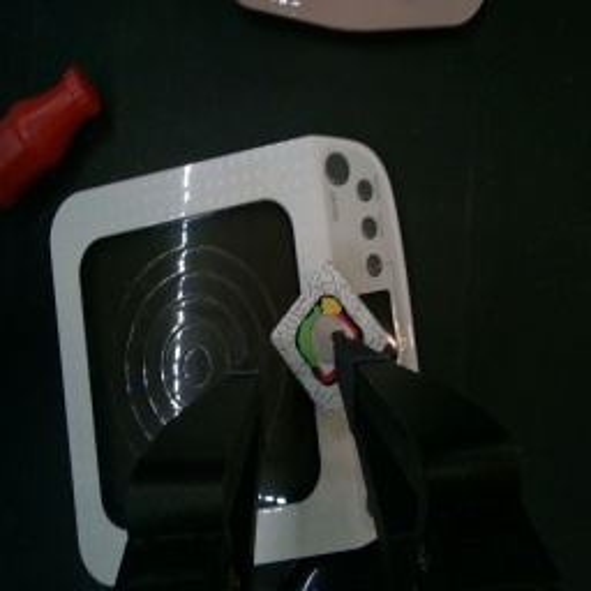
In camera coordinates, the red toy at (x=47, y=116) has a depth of 20 cm.
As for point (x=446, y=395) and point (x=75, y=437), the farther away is point (x=75, y=437).
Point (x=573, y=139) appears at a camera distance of 20 cm.
